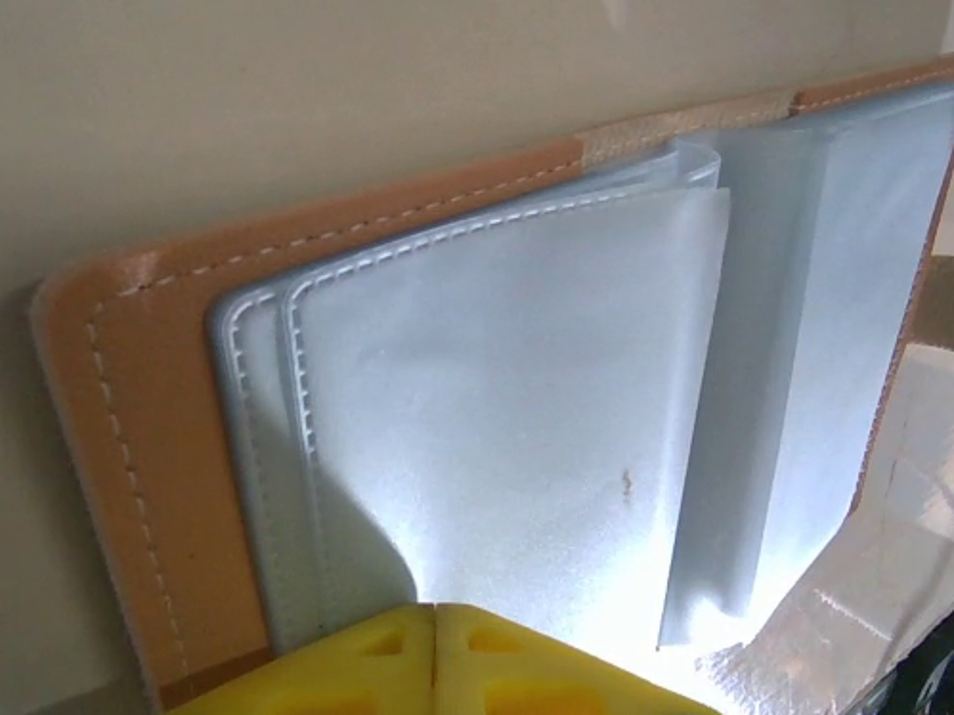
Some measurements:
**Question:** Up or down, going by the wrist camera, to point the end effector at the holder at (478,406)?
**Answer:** up

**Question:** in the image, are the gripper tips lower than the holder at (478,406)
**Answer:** yes

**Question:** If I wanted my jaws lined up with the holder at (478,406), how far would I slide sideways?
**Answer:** 5 millimetres to the right

